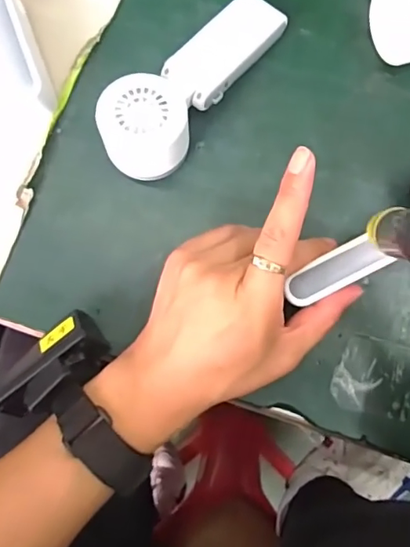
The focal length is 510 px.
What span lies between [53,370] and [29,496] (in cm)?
6.4

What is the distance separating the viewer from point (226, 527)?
0.590m

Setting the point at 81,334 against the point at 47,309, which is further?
the point at 47,309

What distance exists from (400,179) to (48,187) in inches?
10.12

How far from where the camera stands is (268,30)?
35.0cm

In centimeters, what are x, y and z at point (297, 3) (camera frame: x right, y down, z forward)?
(7.3, -21.4, 37.1)

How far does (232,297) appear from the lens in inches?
10.67

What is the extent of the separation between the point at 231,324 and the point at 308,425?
11.3 centimetres

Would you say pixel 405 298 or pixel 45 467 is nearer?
pixel 45 467

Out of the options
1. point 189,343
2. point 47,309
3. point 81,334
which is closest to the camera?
point 189,343

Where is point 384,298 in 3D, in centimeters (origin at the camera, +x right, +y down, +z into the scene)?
(12.3, 1.6, 34.3)

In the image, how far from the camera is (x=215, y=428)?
101.2cm

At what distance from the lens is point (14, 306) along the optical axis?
366 mm

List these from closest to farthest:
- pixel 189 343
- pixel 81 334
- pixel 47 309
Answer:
pixel 189 343, pixel 81 334, pixel 47 309

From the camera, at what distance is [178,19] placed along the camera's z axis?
15.20 inches

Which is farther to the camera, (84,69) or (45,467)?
(84,69)

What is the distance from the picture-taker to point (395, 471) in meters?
0.585

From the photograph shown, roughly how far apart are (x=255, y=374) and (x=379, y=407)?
0.097 meters

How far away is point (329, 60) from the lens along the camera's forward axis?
0.366 metres

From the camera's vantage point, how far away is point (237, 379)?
29.5 cm

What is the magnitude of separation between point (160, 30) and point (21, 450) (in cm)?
30.7

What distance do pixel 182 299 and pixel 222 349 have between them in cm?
3.5

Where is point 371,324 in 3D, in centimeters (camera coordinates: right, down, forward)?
(11.2, 3.3, 34.2)
